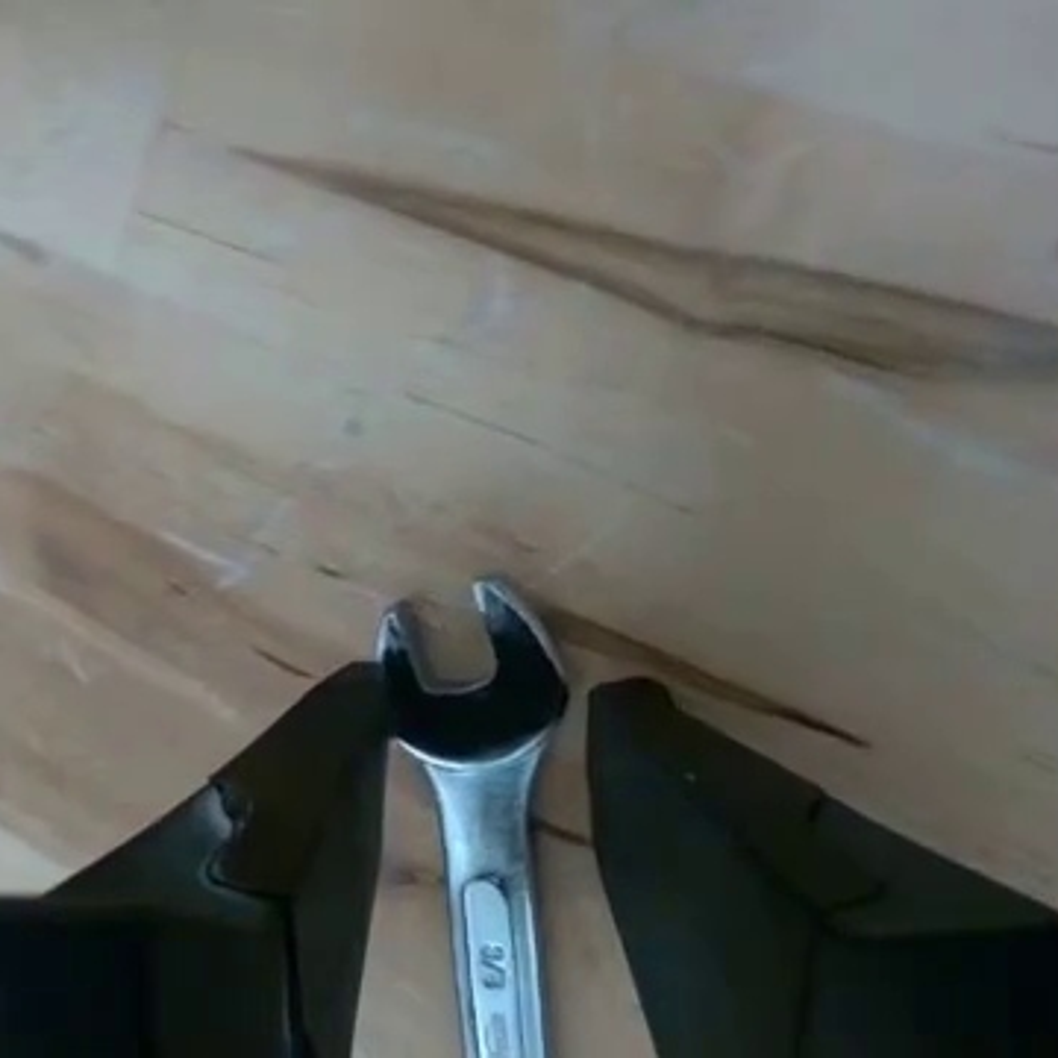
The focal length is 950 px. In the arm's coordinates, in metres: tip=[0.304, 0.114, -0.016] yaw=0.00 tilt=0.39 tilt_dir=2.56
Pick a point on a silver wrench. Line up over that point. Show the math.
Silver wrench: pixel (480, 771)
Going straight down, the gripper lands at: (493, 692)
Error right in the image: about 0.001 m
Error up in the image: about -0.007 m
Image right, in the arm's axes = (cos(yaw), sin(yaw)) = (cos(0.00), sin(0.00)) = (1.000, 0.000)
Image up, in the arm's axes = (-sin(yaw), cos(yaw)) = (0.000, 1.000)
Move = error right * image right + error up * image up = 0.001 * (1.000, 0.000) + (-0.007) * (0.000, 1.000) = (0.001, -0.007) m
Goal = tip + move = (0.304, 0.114) + (0.001, -0.007) = (0.305, 0.107) m
Length of the move = sqrt(0.001^2 + (-0.007)^2) = 0.007 m
Already lined up (within 0.02 m)? 0.007 < 0.02, so yes
